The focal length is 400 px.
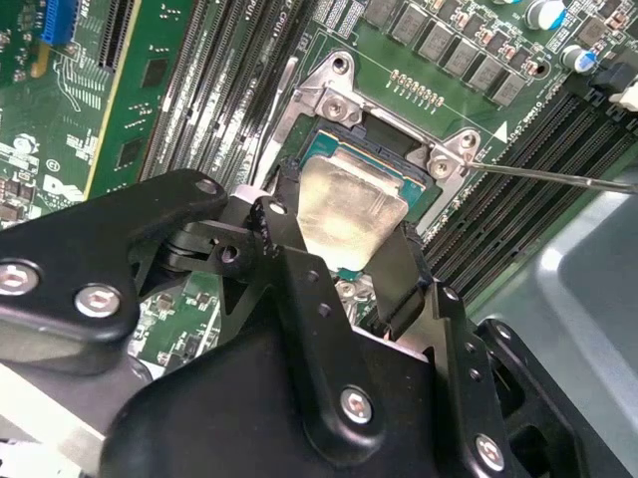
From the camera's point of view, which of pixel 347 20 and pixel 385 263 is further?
pixel 385 263

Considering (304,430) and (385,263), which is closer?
(304,430)

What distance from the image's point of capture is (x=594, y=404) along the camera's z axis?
0.13 m

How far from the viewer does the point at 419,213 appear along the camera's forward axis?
6.52 inches

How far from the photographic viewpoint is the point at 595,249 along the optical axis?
0.16 meters

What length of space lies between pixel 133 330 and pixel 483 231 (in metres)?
0.15

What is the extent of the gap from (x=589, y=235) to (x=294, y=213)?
0.13 metres

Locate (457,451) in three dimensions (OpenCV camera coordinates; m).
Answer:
(0.023, 0.036, 0.065)

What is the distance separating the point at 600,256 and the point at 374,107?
0.356 feet

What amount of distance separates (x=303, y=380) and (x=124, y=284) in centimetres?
3.4

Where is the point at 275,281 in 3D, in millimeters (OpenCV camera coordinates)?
(-9, 10, 87)

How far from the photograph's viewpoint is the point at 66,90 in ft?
0.46

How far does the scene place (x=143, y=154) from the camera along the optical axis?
146 mm

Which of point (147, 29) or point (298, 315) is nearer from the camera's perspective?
point (298, 315)

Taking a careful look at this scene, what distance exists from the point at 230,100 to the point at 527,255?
0.469 feet

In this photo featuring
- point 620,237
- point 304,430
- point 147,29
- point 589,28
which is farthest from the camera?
point 620,237

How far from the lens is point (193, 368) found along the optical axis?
6.3 centimetres

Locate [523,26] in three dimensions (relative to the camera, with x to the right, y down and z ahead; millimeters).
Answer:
(67, -69, 127)

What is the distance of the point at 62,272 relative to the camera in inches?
2.44

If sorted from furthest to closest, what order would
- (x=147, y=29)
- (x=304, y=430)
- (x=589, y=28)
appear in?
(x=589, y=28)
(x=147, y=29)
(x=304, y=430)

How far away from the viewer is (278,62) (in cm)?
13.4

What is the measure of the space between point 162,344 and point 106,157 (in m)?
0.13

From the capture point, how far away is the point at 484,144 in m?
0.15
